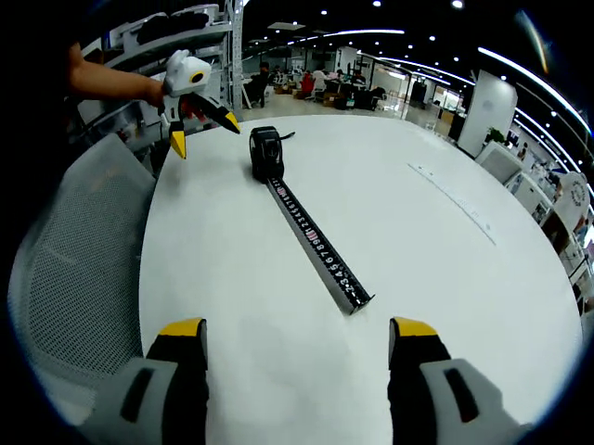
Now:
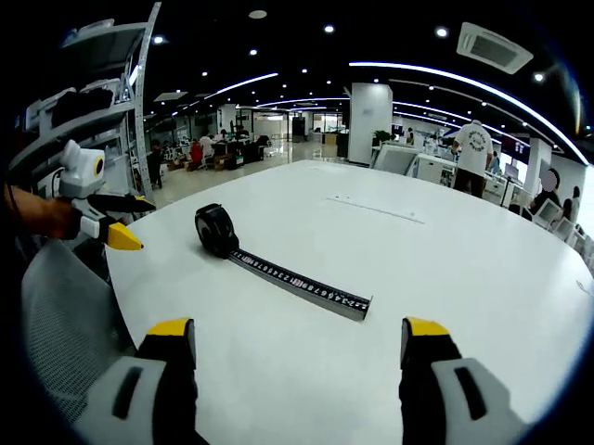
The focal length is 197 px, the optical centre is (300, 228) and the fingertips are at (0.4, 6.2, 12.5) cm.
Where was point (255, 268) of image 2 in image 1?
[283, 202]
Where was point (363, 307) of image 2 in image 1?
[358, 300]
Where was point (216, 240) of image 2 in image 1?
[260, 161]
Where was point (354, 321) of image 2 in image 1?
[340, 311]
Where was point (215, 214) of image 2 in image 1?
[266, 136]
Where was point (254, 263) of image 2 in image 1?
[285, 197]
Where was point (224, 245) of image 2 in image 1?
[267, 169]
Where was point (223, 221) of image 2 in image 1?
[271, 145]
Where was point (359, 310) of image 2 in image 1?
[351, 301]
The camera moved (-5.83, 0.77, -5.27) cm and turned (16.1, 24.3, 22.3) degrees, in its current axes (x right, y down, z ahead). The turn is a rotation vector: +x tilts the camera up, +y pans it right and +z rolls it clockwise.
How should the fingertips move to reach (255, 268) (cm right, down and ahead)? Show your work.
In image 1: (283, 202)
Lens distortion: small
With the camera's turn undone = (283, 202) rotated by (-16.1, -24.3, -22.3) degrees = (192, 285)
Parallax in x = 192 − 255 = -63 px
Pixels from centre = 192 − 300 = -108 px
Depth = (focal length × move right − pixels from centre × move ahead) / parallax = (197 × (-5.83) − (-108) × (-5.27)) / (-63) = (-1148.51 − 569.16) / (-63) = -1717.67 / (-63) = 27.3 cm
Right of the camera ≈ -6.4 cm
Down from the camera ≈ 5.7 cm
Offset = (right, down, depth) − fingertips = (-6.4, 5.7, 27.3) − (0.4, 6.2, 12.5) = (-6.8, -0.5, 14.8) cm
Is that point where the fingertips would close? no
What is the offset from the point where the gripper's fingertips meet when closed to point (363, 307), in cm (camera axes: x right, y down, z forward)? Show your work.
In image 1: (358, 300)
Lens distortion: small
With the camera's turn undone = (358, 300) rotated by (-16.1, -24.3, -22.3) degrees = (312, 349)
Parallax in x = 312 − 363 = -51 px
Pixels from centre = 312 − 300 = 12 px
Depth = (focal length × move right − pixels from centre × move ahead) / parallax = (197 × (-5.83) − 12 × (-5.27)) / (-51) = (-1148.51 − (-63.24)) / (-51) = -1085.27 / (-51) = 21.3 cm
Right of the camera ≈ 7.6 cm
Down from the camera ≈ 9.4 cm
Offset = (right, down, depth) − fingertips = (7.6, 9.4, 21.3) − (0.4, 6.2, 12.5) = (7.2, 3.2, 8.8) cm
Is that point where the fingertips would close? no
